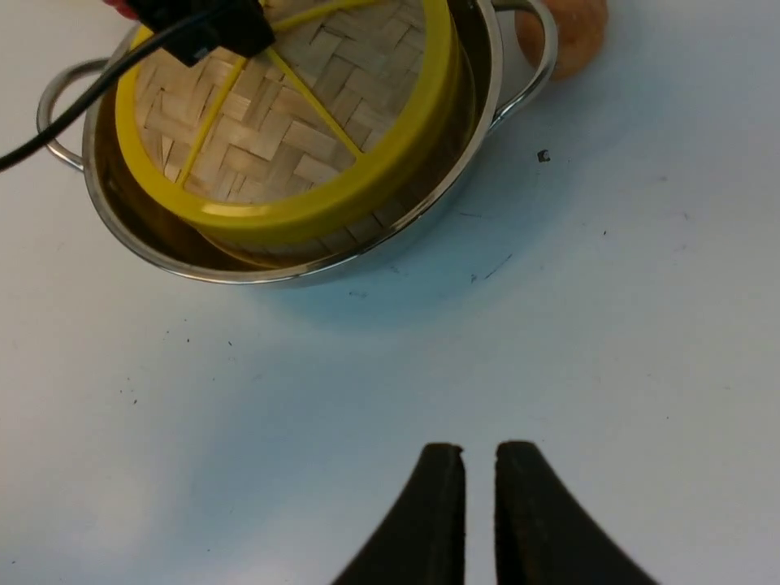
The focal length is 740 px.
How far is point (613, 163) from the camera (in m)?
0.473
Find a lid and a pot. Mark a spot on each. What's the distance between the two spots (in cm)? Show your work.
Lid: pixel (271, 140), depth ≈ 41.2 cm
Pot: pixel (160, 238), depth ≈ 44.2 cm
Offset across the image ≈ 9.0 cm
Depth offset = 44.2 - 41.2 = 3.0 cm
Total distance = √(offset across the image² + depth offset²) = √(9.0² + 3.0²) = 9.5 cm
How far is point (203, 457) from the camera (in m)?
0.453
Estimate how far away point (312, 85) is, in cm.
41.3
